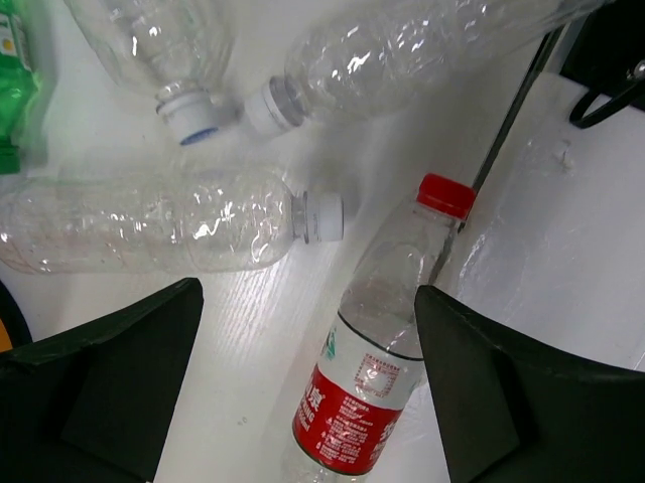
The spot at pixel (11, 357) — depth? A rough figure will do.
Approximately 0.07 meters
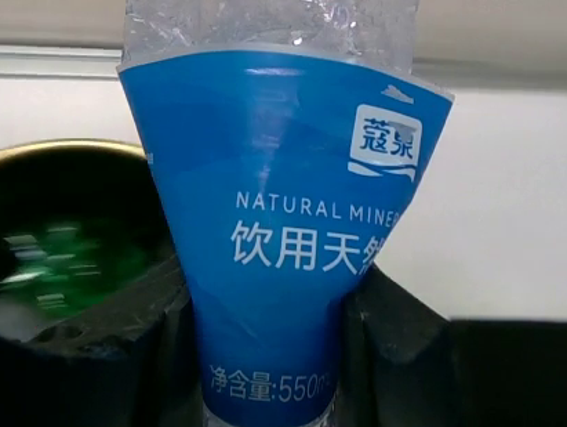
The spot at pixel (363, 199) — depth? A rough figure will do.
Approximately 0.09 meters
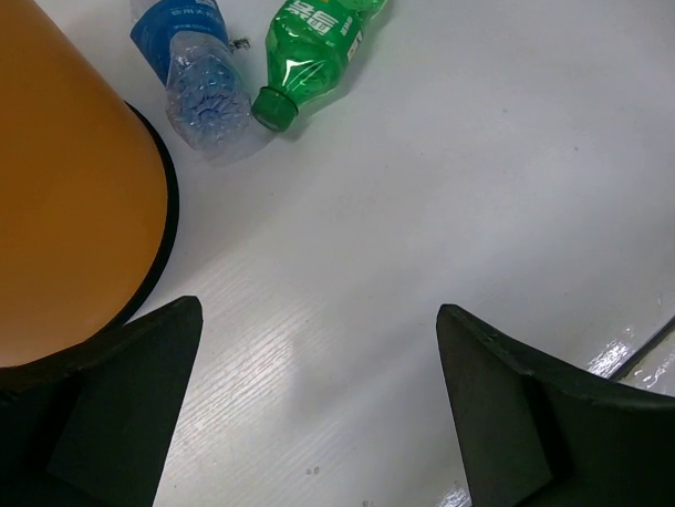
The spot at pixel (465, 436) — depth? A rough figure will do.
Approximately 0.12 meters
